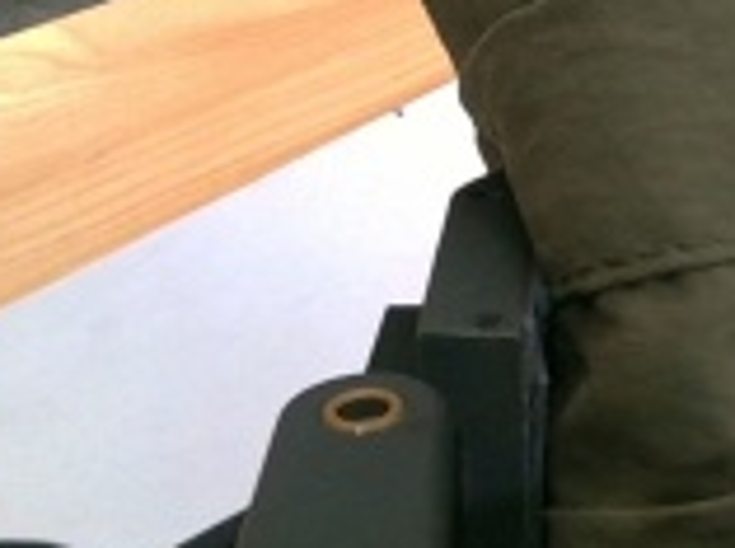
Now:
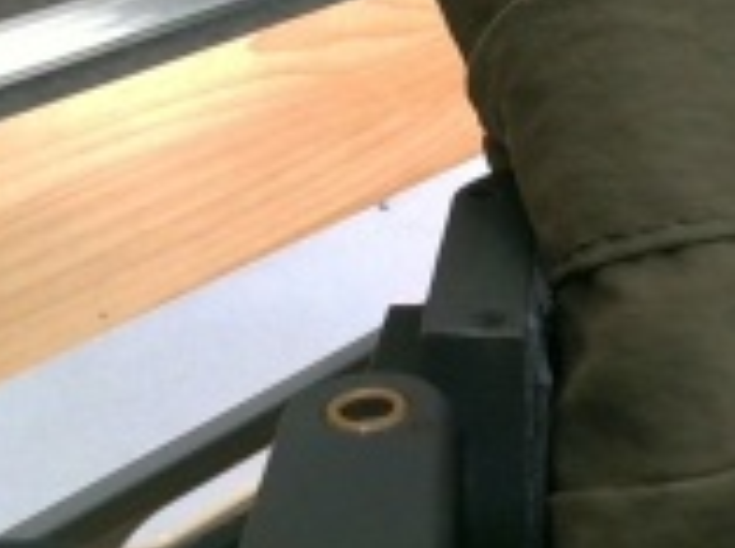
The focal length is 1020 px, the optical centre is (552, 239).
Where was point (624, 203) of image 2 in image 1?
moved
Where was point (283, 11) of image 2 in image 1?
out of view
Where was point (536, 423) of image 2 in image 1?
on the gripper
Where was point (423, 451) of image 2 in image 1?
on the gripper
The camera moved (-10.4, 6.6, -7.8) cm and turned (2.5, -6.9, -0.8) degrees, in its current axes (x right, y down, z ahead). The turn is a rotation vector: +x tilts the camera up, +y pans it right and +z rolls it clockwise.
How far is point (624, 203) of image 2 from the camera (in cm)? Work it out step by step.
In image 1: it moved, so can't triangulate
Depth by eye: about 8.6 cm
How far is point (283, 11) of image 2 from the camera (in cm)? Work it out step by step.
In image 1: out of view, so can't triangulate
Depth by eye: about 135.6 cm
